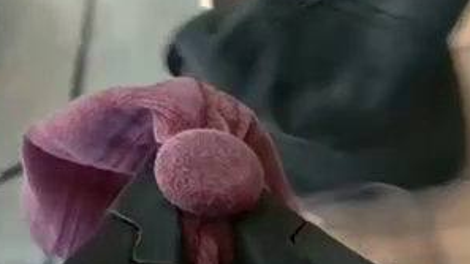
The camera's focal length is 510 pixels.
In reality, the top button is 1.7 centimeters wide.
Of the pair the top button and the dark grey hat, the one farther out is the dark grey hat.
